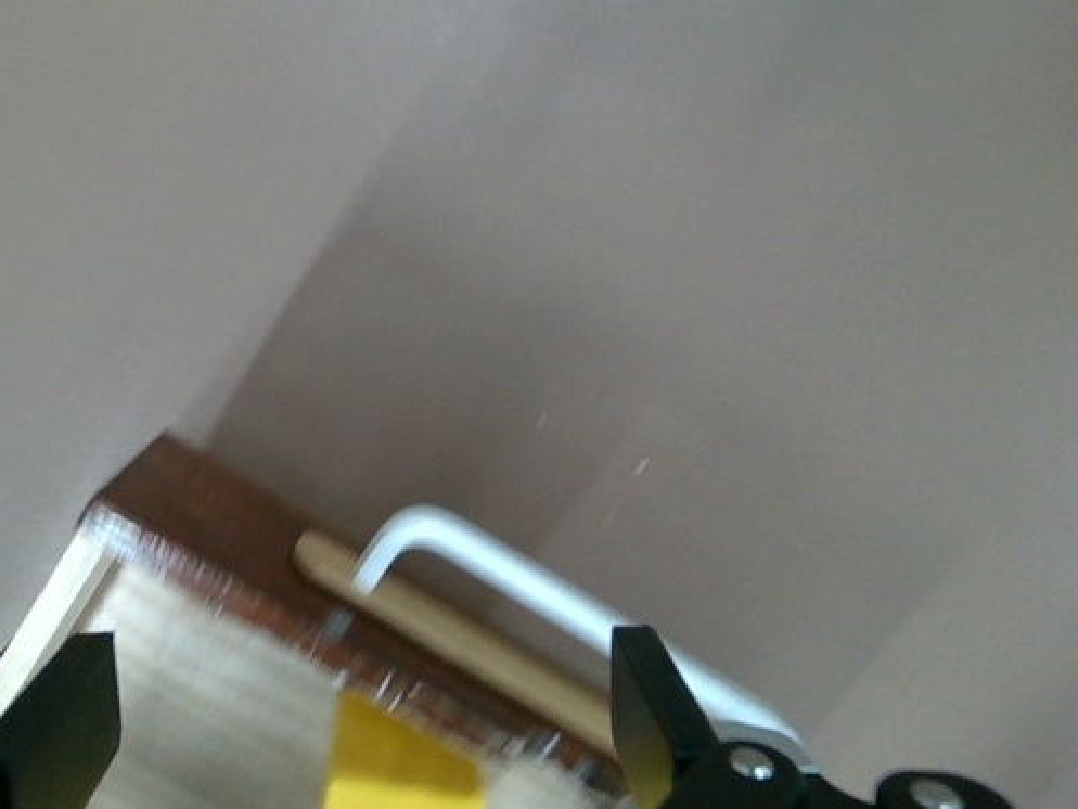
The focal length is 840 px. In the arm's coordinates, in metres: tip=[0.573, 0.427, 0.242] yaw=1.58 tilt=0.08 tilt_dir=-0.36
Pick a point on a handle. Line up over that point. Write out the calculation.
Handle: at (510, 569)
Spot straight below the gripper: (407, 367)
Error right in the image ≈ 0.038 m
Error up in the image ≈ -0.032 m
Image right, in the arm's axes = (cos(yaw), sin(yaw)) = (cos(1.58), sin(1.58)) = (-0.009, 1.000)
Image up, in the arm's axes = (-sin(yaw), cos(yaw)) = (-1.000, -0.009)
Move = error right × image right + error up × image up = 0.038 × (-0.009, 1.000) + (-0.032) × (-1.000, -0.009) = (0.032, 0.038) m
New position = tip + move = (0.573, 0.427) + (0.032, 0.038) = (0.605, 0.465) m
Distance to move = √(0.032² + 0.038²) = 0.050 m
Already lined up (within 0.02 m)? 0.050 ≥ 0.02, so no
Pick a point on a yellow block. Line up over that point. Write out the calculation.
Yellow block: at (398, 792)
Spot straight below the gripper: (407, 367)
Error right in the image ≈ 0.002 m
Error up in the image ≈ -0.094 m
Image right, in the arm's axes = (cos(yaw), sin(yaw)) = (cos(1.58), sin(1.58)) = (-0.009, 1.000)
Image up, in the arm's axes = (-sin(yaw), cos(yaw)) = (-1.000, -0.009)
Move = error right × image right + error up × image up = 0.002 × (-0.009, 1.000) + (-0.094) × (-1.000, -0.009) = (0.094, 0.003) m
New position = tip + move = (0.573, 0.427) + (0.094, 0.003) = (0.667, 0.430) m
Distance to move = √(0.094² + 0.003²) = 0.094 m
Already lined up (within 0.02 m)? 0.094 ≥ 0.02, so no
